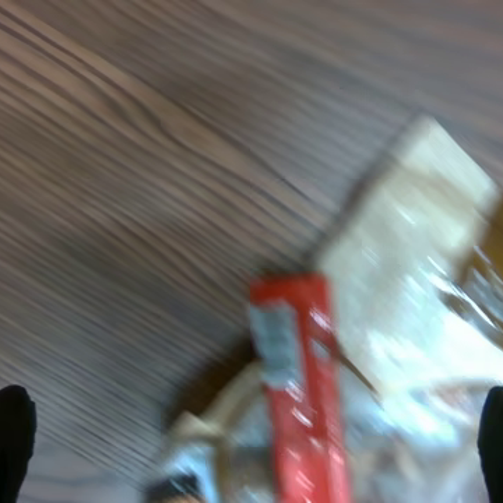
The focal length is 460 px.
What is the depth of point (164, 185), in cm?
19.5
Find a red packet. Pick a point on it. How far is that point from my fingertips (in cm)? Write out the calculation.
Where the fingertips would meet: pixel (247, 413), depth ≈ 9.5 cm
Red packet: pixel (292, 327), depth ≈ 18.4 cm
Forward = object depth - fingertip depth = 18.4 - 9.5 = 8.9 cm
Right of the fingertips ≈ 1.7 cm
Down from the fingertips ≈ -0.4 cm
Straight-line distance = √(forward² + right² + down²) = √(8.9² + 1.7² + (-0.4)²) = 9.1 cm
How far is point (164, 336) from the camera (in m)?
0.203
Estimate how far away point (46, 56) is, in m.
0.187
